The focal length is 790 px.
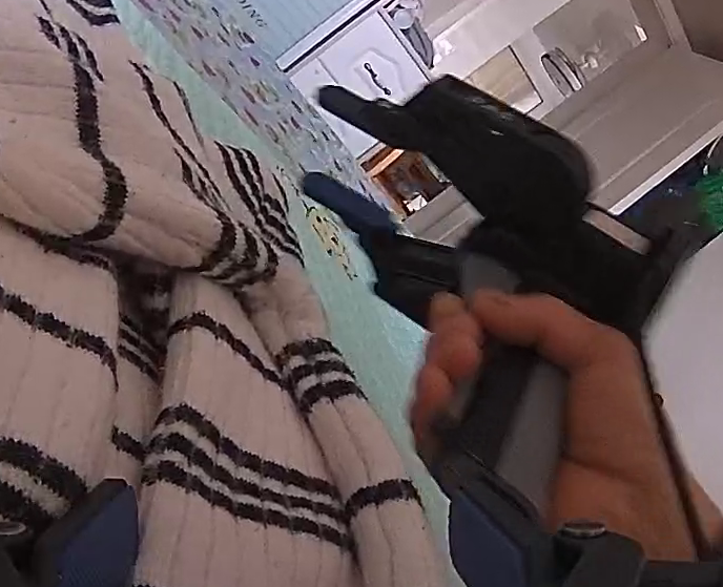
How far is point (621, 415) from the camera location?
0.814 feet

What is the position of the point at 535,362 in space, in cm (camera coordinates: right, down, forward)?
(6.0, 2.4, 26.6)

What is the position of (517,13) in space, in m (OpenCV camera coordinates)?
(0.665, -1.165, 3.087)

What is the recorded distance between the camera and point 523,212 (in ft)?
0.998

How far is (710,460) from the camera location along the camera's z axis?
6.973ft

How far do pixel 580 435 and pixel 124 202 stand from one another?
162 mm

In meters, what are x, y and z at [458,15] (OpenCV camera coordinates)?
(0.383, -1.059, 2.852)

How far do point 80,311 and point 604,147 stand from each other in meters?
3.083

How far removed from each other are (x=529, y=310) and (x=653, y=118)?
2971mm

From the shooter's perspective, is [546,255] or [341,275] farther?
[341,275]

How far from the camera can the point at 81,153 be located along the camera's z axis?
183mm

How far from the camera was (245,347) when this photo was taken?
0.221 meters

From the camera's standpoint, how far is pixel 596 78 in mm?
3395

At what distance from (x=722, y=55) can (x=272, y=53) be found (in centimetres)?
195.1

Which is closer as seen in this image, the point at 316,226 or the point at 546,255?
the point at 546,255

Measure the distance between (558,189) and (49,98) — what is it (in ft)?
0.605

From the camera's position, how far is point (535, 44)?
3.229 m

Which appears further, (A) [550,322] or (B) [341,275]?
(B) [341,275]

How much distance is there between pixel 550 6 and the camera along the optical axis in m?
3.123

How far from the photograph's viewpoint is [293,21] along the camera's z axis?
2237mm

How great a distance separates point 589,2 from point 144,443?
3.449 metres
